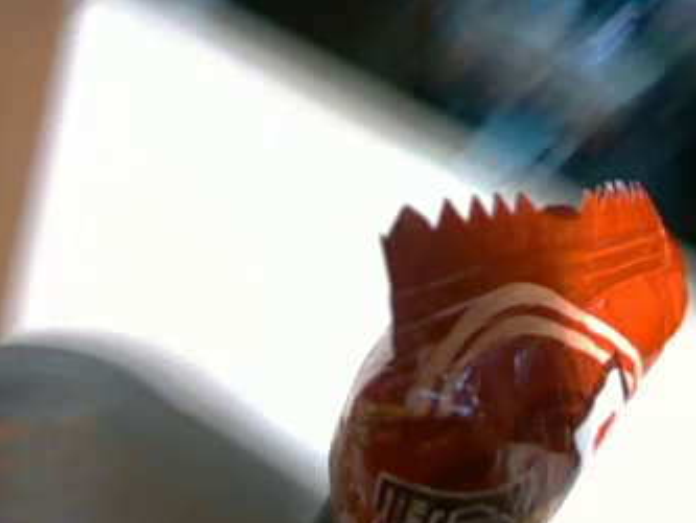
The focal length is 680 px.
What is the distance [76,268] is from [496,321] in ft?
1.669

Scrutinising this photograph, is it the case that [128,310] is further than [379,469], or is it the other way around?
[128,310]

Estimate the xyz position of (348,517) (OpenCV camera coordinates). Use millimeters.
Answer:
(0, 25, 65)

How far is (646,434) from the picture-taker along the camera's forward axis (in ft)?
1.614

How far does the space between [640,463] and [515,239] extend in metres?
0.499

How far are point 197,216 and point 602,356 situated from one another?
18.31 inches

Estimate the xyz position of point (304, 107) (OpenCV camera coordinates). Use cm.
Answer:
(-3.1, -11.2, 49.9)

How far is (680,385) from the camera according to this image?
0.483 m

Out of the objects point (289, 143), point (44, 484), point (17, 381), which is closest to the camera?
point (17, 381)

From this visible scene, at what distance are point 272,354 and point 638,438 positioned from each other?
27.9 centimetres

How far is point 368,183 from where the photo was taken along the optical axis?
48.8 centimetres

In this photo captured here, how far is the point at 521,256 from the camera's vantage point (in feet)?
0.215

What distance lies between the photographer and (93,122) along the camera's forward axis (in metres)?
0.531

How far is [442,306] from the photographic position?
0.064 m

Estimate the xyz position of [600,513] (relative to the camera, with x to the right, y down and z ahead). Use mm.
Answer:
(191, 190, 498)

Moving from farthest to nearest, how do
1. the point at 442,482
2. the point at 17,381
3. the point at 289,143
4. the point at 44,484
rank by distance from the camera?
1. the point at 289,143
2. the point at 44,484
3. the point at 17,381
4. the point at 442,482

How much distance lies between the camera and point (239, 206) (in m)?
0.509

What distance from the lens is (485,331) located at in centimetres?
6.3

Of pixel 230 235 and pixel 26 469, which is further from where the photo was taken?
pixel 230 235

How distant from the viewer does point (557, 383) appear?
2.52 inches

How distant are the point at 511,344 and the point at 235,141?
18.43 inches

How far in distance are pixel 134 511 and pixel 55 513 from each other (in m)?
0.041

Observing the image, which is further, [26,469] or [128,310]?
[128,310]
